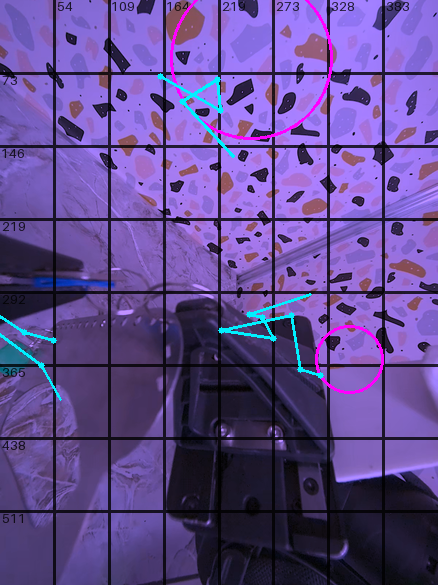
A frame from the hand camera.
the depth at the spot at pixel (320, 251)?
0.803 m
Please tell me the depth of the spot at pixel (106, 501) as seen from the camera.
0.371 m
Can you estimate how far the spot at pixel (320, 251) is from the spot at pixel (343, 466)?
0.758 m
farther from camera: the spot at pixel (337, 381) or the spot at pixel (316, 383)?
the spot at pixel (337, 381)
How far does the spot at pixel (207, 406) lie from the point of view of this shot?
0.116 m
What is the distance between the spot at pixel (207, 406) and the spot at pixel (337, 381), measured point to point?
0.071 m
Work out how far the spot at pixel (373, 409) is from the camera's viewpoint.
0.125 m
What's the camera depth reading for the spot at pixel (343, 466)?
0.121 m
